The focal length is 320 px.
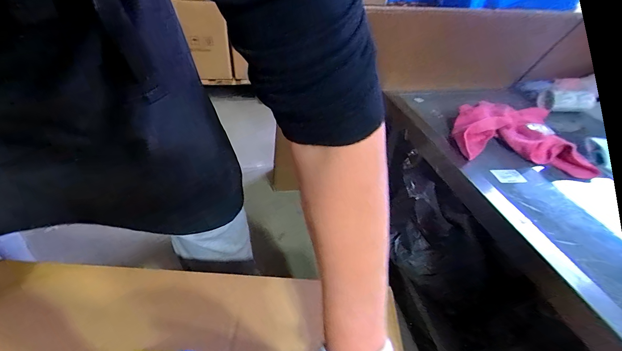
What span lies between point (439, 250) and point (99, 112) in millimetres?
559

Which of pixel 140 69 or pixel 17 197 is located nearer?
pixel 140 69

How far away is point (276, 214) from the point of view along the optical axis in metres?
1.088

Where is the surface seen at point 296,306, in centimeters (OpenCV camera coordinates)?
(-1.7, 15.5, 37.7)

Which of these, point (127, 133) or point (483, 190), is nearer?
point (127, 133)

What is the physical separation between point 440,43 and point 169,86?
0.352 m

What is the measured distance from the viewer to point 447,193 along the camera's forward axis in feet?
1.646

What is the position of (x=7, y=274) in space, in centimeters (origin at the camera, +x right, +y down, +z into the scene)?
(-37.9, 12.4, 39.7)

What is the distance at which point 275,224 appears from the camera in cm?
106.9

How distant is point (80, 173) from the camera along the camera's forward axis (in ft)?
1.288

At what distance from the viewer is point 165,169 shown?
0.397m

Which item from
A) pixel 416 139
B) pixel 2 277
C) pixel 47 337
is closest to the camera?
pixel 47 337

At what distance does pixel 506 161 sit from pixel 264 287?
16.14 inches

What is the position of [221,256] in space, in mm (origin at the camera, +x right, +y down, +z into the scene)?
(-158, 143, 559)

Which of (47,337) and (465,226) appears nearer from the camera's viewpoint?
(47,337)

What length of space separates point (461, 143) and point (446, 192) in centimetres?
8.0

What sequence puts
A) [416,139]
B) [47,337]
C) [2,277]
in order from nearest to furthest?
1. [47,337]
2. [2,277]
3. [416,139]

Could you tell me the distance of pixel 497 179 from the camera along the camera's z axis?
18.00 inches

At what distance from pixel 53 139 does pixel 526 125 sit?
684mm

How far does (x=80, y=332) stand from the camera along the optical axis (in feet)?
1.125

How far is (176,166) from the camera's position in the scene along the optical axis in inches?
16.05

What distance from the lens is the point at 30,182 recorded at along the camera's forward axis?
388mm

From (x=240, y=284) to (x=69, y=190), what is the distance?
0.250 m
